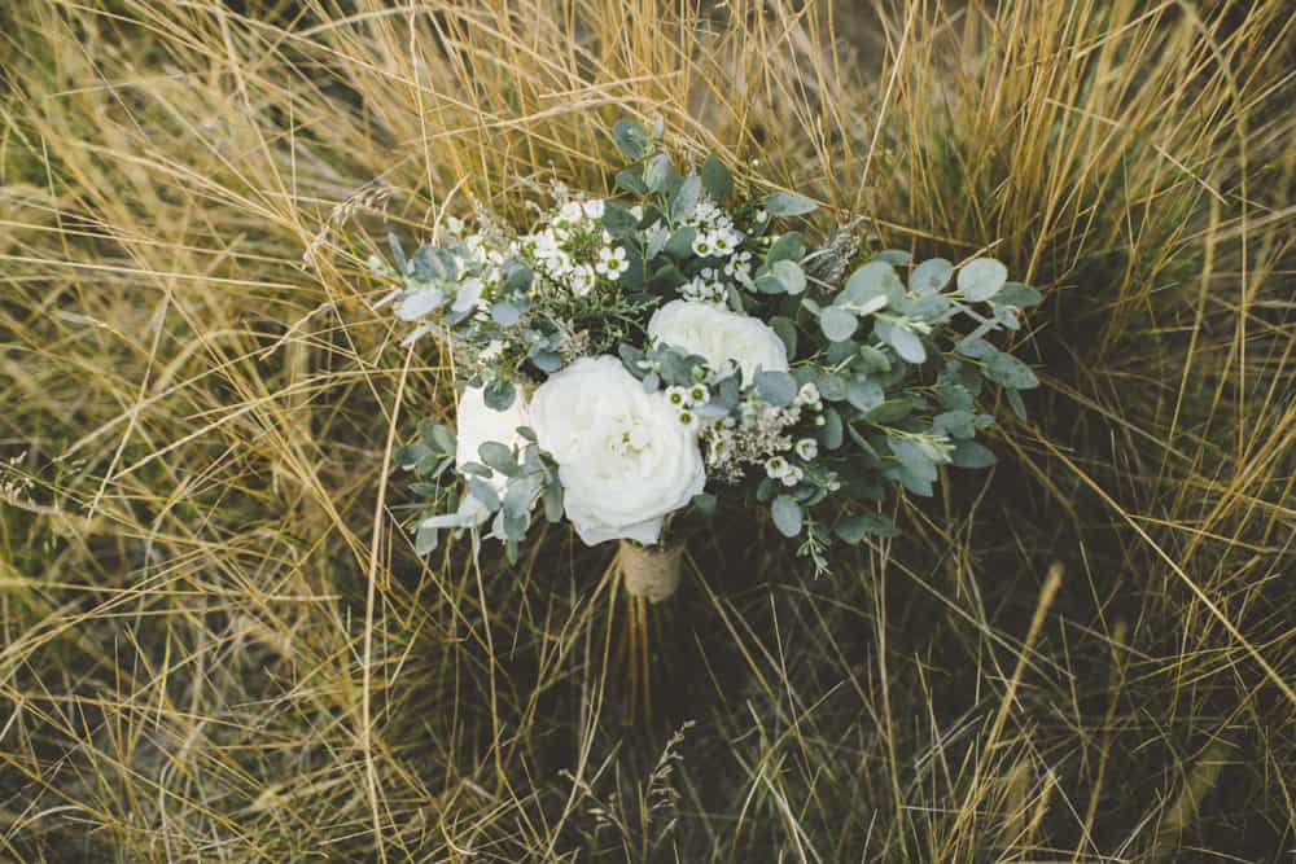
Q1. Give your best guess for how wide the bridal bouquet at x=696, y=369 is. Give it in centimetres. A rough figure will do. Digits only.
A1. 35

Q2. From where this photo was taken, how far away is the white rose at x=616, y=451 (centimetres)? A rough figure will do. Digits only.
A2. 54

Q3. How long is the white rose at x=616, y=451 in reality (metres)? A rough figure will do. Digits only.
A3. 0.10

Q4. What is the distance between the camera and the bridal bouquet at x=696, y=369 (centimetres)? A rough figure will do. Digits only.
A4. 53

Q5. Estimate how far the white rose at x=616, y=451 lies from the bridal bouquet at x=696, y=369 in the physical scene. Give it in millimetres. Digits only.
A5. 63

